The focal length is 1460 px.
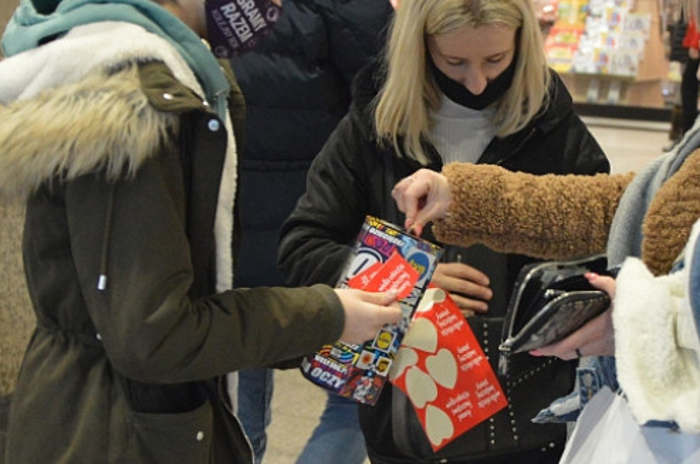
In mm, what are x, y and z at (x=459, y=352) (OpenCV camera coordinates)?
(166, 183, 2208)

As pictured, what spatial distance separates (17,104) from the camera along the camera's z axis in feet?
6.08

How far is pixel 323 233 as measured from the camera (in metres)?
2.54

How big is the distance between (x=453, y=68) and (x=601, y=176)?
1.24 feet

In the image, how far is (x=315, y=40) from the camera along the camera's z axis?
11.8 ft

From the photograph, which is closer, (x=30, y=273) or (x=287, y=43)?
(x=30, y=273)

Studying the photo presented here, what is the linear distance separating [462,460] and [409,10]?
0.76 m

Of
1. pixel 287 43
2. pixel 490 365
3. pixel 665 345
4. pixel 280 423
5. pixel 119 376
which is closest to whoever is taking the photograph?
pixel 665 345

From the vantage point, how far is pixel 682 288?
62.9 inches

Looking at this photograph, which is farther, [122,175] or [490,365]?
[490,365]

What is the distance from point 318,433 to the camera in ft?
10.8

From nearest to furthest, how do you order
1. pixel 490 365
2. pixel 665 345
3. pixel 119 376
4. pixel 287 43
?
pixel 665 345
pixel 119 376
pixel 490 365
pixel 287 43

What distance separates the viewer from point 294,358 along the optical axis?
79.3 inches

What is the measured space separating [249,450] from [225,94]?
1.63 ft

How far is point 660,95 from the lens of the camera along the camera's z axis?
14.9 m

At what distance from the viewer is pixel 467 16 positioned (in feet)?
8.03

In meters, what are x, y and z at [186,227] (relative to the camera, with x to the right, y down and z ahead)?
(-0.21, -0.01, 1.89)

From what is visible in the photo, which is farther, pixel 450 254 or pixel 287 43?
pixel 287 43

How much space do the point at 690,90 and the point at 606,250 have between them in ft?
35.3

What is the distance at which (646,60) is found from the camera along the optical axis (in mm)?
14802

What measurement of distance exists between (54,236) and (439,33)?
86 centimetres

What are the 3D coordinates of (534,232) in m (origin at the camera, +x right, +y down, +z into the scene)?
(0.28, 0.00, 2.18)

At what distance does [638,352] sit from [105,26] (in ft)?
2.58
